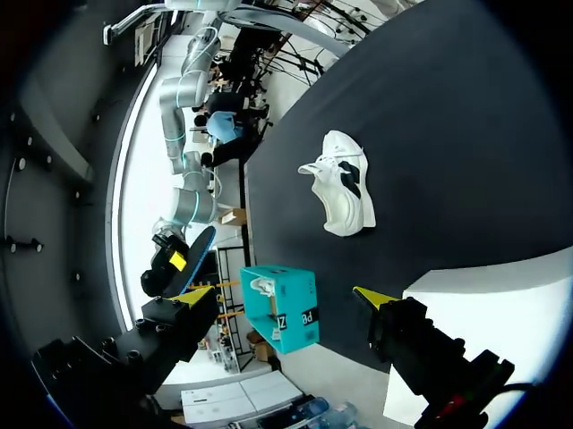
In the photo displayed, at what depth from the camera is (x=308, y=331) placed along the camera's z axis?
1.898 feet

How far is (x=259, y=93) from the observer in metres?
3.12

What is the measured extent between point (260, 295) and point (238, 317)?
2.92 metres

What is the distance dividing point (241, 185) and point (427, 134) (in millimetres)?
3617

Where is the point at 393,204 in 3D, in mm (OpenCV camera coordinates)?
(242, -33, 371)

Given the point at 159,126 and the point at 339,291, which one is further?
the point at 159,126

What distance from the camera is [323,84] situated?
533 millimetres

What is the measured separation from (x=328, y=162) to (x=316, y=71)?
1.31 meters

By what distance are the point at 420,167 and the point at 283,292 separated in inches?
19.99

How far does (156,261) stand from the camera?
37.2cm

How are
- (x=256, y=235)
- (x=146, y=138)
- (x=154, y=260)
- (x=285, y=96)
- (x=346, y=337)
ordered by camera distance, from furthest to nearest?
1. (x=146, y=138)
2. (x=285, y=96)
3. (x=256, y=235)
4. (x=346, y=337)
5. (x=154, y=260)

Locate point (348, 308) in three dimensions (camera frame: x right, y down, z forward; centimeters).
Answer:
(18.7, 26.3, 48.6)

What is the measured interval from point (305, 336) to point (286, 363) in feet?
8.98

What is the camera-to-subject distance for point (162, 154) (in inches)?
116.89

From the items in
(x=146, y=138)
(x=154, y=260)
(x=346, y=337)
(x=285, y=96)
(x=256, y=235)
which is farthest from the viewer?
(x=146, y=138)

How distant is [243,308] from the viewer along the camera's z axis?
129.85 inches

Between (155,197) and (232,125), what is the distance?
1910 mm

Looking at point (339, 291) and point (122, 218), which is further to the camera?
point (122, 218)

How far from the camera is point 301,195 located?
692 millimetres

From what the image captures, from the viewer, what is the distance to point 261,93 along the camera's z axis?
302.3 centimetres

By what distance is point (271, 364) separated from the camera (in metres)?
2.77

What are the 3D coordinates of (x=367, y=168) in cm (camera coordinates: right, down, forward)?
(20.6, -12.6, 42.8)
